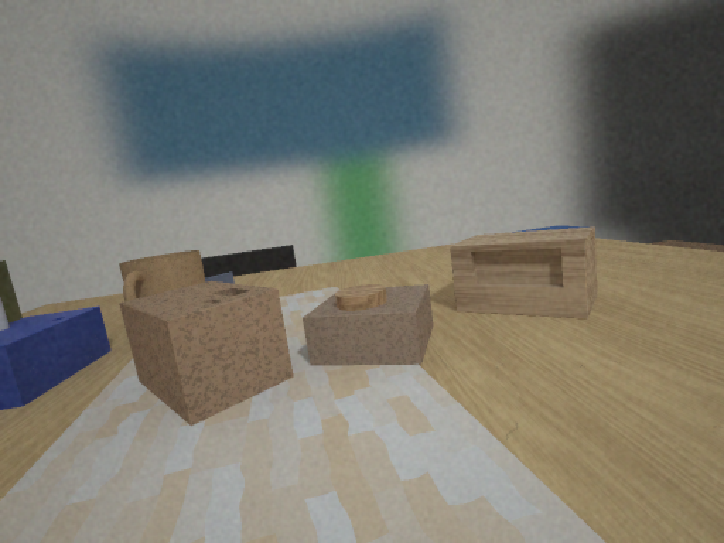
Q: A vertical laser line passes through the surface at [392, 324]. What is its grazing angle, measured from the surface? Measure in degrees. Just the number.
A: 0
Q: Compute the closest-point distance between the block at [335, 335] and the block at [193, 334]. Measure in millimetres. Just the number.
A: 17
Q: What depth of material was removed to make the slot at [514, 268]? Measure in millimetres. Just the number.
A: 8
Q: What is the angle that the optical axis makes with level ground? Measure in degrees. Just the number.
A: 10
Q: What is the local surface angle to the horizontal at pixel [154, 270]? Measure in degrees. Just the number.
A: 90
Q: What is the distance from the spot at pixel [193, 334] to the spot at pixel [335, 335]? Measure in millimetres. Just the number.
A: 86
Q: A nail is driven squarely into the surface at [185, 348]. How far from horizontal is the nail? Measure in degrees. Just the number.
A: 0
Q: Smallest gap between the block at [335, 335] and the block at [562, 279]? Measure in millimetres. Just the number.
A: 39
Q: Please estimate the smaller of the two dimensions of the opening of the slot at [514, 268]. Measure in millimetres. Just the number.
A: 29
